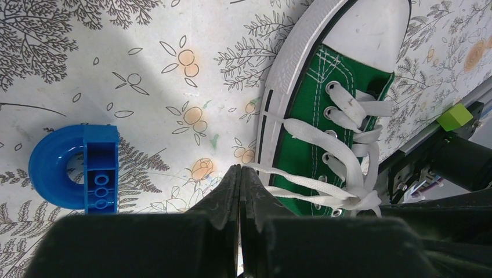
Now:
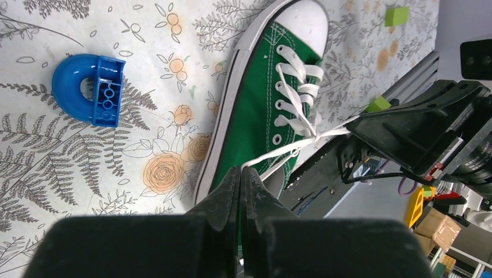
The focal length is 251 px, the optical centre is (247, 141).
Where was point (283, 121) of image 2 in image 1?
[329, 180]
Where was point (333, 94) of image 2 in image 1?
[398, 110]
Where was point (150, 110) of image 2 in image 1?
[161, 171]
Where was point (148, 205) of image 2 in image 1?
hidden
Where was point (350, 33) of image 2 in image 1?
[437, 29]
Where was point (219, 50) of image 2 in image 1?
[251, 85]
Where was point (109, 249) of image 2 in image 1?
on the gripper
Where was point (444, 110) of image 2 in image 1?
out of view
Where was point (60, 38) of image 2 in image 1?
[32, 112]
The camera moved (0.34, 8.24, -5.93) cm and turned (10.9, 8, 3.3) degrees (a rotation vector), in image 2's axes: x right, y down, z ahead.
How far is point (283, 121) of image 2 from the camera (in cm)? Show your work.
In image 1: (329, 180)
Lens distortion: small
With the camera's turn undone = (329, 180) rotated by (-10.9, -8, -3.3) degrees = (298, 225)
Parallax in y = 225 − 121 = 104 px
Pixels from centre = 225 − 141 = 84 px
Depth = (focal length × move down − pixels from centre × move ahead) ÷ parallax = (251 × 8.24 − 84 × (-5.93)) ÷ 104 = (2068.24 − (-498.12)) ÷ 104 = 2566.36 ÷ 104 = 24.7 cm
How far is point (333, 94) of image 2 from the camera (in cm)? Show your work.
In image 1: (398, 110)
Lens distortion: small
With the camera's turn undone = (398, 110) rotated by (-10.9, -8, -3.3) degrees = (352, 151)
Parallax in y = 151 − 94 = 57 px
Pixels from centre = 151 − 141 = 10 px
Depth = (focal length × move down − pixels from centre × move ahead) ÷ parallax = (251 × 8.24 − 10 × (-5.93)) ÷ 57 = (2068.24 − (-59.3)) ÷ 57 = 2127.54 ÷ 57 = 37.3 cm
